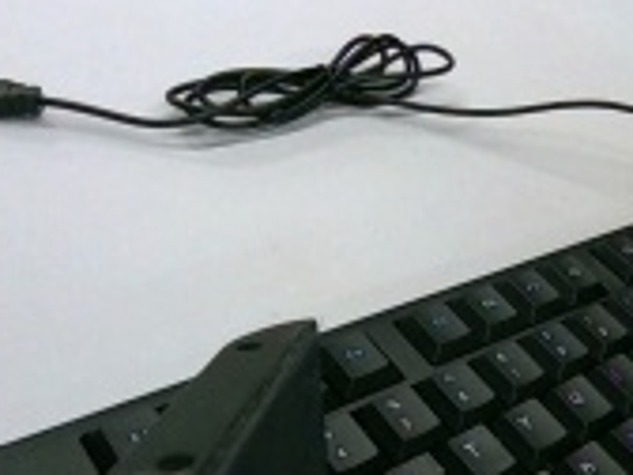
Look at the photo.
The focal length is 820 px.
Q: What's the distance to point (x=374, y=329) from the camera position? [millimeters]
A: Point (x=374, y=329) sits about 226 mm away.
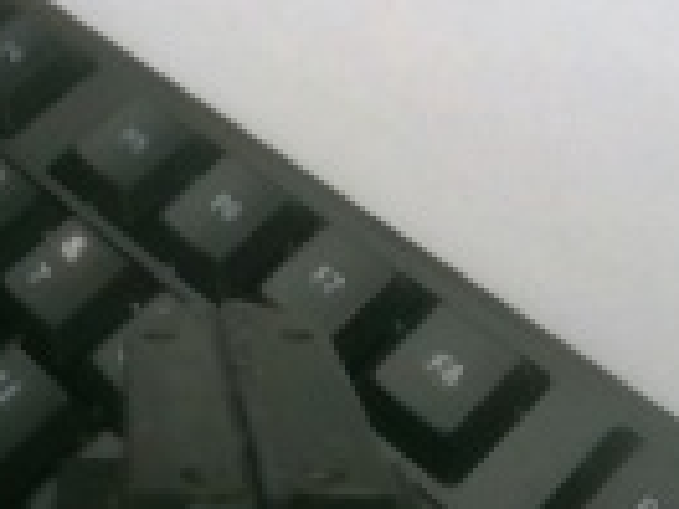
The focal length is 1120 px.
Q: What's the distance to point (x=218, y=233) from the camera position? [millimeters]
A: Point (x=218, y=233) sits about 152 mm away.
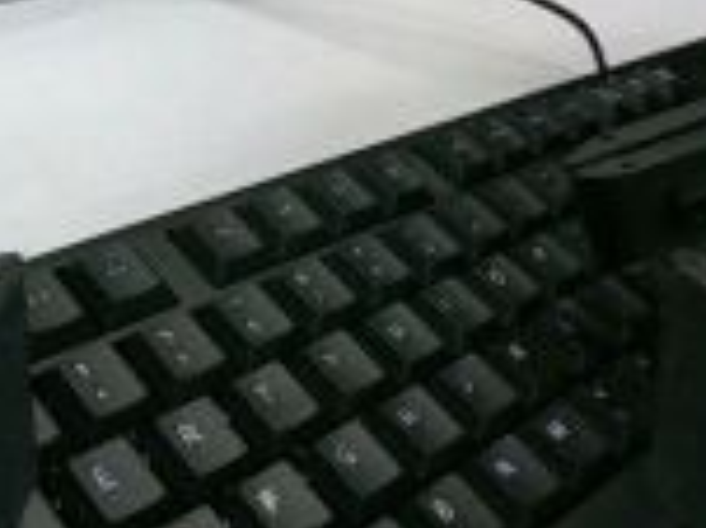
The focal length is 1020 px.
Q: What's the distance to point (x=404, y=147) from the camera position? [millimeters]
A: Point (x=404, y=147) sits about 280 mm away.
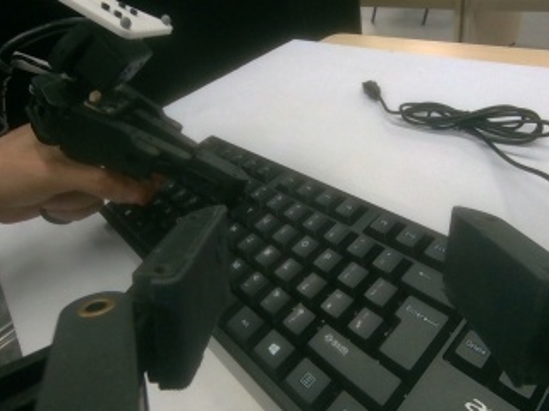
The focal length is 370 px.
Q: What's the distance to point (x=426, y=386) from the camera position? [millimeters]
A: Point (x=426, y=386) sits about 153 mm away.
